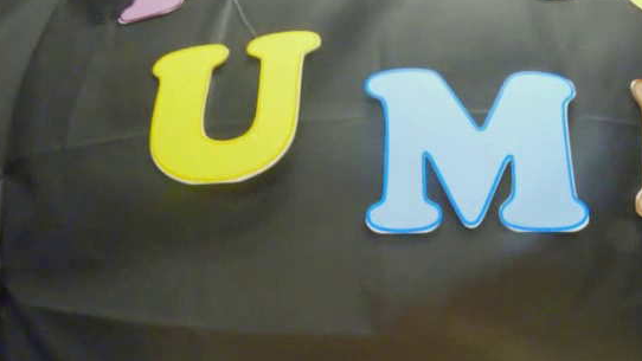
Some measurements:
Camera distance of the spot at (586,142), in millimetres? 606
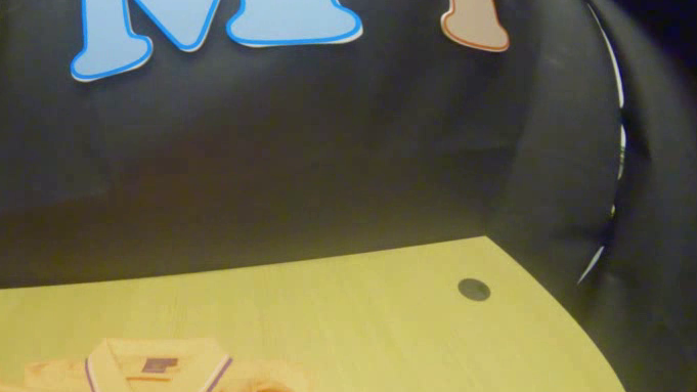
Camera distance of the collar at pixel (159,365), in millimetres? 261
